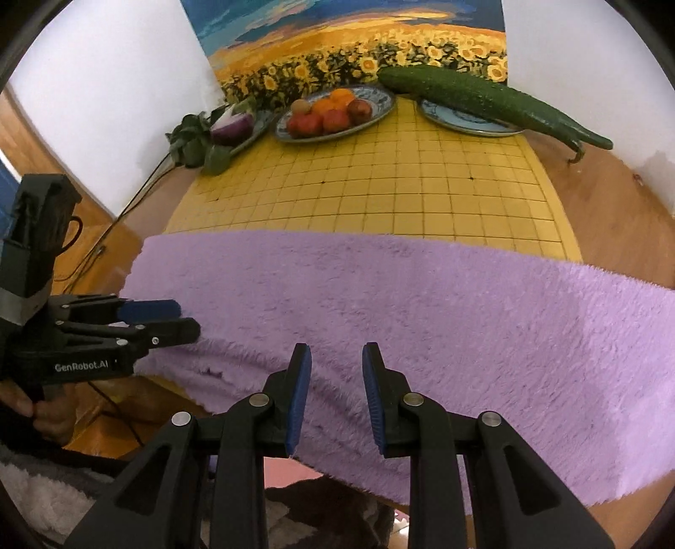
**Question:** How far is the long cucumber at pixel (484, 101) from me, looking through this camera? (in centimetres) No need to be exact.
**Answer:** 20 cm

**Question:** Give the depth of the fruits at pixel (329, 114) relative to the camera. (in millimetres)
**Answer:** 240 mm

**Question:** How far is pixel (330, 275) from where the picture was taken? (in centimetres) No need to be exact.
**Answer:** 18 cm

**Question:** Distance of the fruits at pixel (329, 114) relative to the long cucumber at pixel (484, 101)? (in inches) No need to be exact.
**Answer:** 7 in

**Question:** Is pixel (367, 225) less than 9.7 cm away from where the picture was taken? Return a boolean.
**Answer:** False

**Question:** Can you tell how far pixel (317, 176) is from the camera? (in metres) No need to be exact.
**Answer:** 0.25 m

